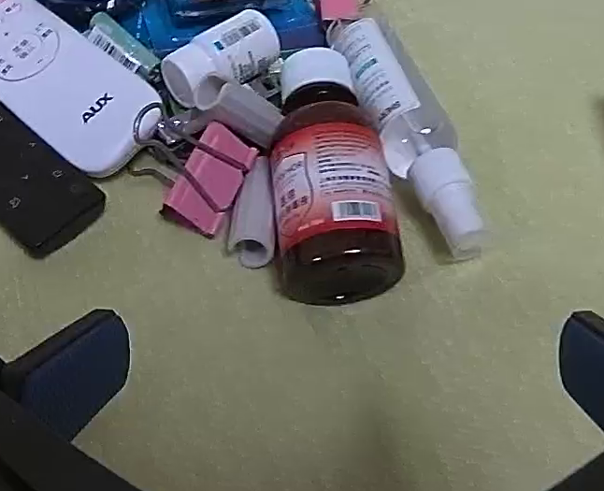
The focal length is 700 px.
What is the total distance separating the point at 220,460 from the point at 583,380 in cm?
12.3

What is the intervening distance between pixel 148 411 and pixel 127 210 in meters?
0.082

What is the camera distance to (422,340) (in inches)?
9.54

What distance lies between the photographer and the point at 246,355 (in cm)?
23.7

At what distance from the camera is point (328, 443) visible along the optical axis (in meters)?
0.220

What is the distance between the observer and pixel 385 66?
28.4 centimetres

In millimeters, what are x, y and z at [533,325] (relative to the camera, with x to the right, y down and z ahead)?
(81, 30, 244)

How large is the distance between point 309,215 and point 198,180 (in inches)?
1.90

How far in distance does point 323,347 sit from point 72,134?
0.420 feet

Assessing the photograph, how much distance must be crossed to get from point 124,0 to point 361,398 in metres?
0.198

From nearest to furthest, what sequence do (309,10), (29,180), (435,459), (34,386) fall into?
(34,386)
(435,459)
(29,180)
(309,10)

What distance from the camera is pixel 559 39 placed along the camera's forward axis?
33.0 centimetres

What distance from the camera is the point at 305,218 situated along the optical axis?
24.2 centimetres

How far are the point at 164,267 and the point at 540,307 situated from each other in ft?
0.446

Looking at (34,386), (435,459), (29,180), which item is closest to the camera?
(34,386)

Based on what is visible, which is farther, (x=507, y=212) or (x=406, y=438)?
(x=507, y=212)

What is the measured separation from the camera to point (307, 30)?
320mm

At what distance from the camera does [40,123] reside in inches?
10.79

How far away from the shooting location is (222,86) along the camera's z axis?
269 millimetres

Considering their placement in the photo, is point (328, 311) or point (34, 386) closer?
point (34, 386)

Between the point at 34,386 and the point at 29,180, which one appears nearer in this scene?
the point at 34,386

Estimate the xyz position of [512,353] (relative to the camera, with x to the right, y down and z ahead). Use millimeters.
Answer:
(72, 38, 238)

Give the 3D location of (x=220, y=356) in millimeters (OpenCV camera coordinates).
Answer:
(-27, 37, 237)
